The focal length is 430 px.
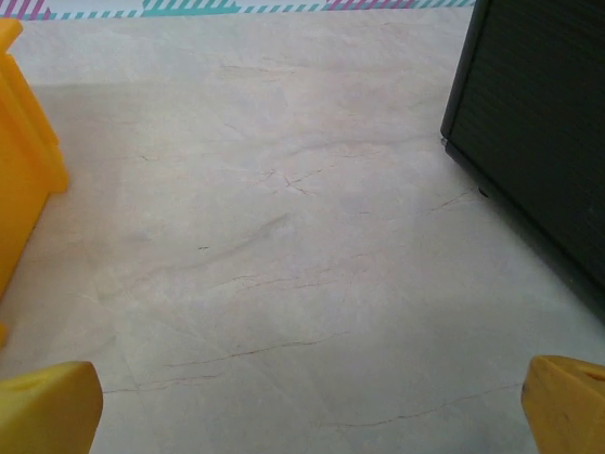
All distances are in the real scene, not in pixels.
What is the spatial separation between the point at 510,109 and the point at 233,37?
24.3 centimetres

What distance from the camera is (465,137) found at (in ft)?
0.71

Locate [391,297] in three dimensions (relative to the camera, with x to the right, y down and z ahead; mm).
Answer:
(39, 31, 186)

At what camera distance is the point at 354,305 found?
0.18 m

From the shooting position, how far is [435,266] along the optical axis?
197 mm

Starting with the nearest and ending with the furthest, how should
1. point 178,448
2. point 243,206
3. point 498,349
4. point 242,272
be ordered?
point 178,448 < point 498,349 < point 242,272 < point 243,206

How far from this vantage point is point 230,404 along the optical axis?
15.7 centimetres

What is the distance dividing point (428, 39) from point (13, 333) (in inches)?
13.44

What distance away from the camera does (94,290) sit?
18.9 cm

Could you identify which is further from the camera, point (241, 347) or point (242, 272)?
point (242, 272)

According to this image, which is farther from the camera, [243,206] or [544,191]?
[243,206]

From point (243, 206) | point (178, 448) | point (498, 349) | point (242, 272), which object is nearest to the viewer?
point (178, 448)

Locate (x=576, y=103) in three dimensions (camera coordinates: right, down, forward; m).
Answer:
(0.099, -0.045, 0.152)

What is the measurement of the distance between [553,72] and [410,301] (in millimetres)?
106

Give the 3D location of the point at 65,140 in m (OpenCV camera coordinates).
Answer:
(-0.145, -0.053, 0.259)

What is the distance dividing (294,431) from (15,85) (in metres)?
0.19

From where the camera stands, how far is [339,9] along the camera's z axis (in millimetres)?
415

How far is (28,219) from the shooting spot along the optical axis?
207mm

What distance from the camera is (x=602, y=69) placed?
13.9 centimetres

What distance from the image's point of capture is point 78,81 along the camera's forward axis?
0.993ft

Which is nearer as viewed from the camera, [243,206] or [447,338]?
[447,338]

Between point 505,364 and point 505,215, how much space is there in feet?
0.27

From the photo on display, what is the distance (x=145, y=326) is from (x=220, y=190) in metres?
0.08
